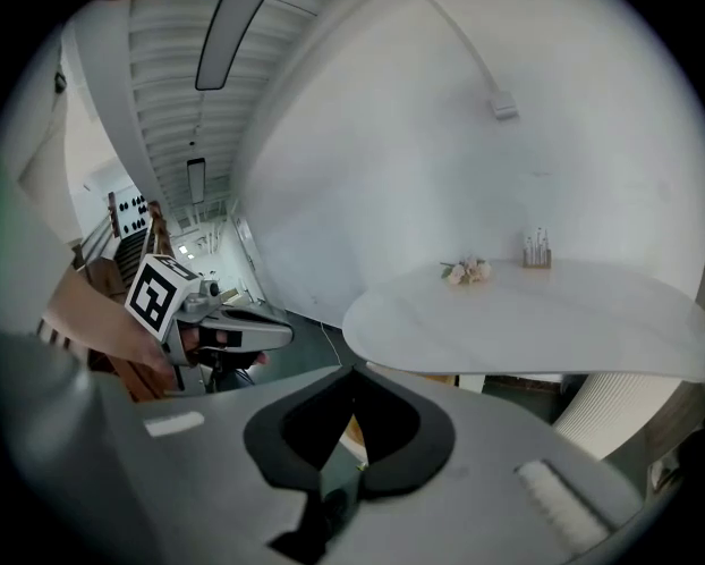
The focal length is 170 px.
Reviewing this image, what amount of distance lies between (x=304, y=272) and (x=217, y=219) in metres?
3.256

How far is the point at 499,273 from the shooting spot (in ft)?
1.632

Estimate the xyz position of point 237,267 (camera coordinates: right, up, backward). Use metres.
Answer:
(-3.288, 0.428, -4.329)

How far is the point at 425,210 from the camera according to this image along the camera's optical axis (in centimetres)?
70.9

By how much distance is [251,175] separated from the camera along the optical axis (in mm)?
1652

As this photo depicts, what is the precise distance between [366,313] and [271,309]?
314.9 centimetres

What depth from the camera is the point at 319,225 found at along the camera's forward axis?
48.80 inches

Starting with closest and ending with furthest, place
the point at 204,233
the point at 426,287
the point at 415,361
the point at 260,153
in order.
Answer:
the point at 415,361, the point at 426,287, the point at 260,153, the point at 204,233

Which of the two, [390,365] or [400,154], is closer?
[390,365]

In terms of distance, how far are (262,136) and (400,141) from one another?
145.1 centimetres

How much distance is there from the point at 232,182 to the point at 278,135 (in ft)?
5.696

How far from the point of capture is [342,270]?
129.0 centimetres

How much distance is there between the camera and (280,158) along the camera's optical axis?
118.7 centimetres

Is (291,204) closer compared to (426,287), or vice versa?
(426,287)

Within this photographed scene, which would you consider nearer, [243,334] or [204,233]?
[243,334]

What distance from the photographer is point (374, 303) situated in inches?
24.39

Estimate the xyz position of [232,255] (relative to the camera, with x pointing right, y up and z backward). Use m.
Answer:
(-3.382, 0.743, -4.220)

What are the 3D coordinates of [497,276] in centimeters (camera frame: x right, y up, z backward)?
(50.2, 2.0, -49.1)

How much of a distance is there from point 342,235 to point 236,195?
2.411 m

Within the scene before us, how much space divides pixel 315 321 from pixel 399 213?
5.520 ft

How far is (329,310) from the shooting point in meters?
1.706

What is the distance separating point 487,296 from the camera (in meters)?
0.420

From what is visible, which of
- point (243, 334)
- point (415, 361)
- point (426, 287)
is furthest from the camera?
point (426, 287)
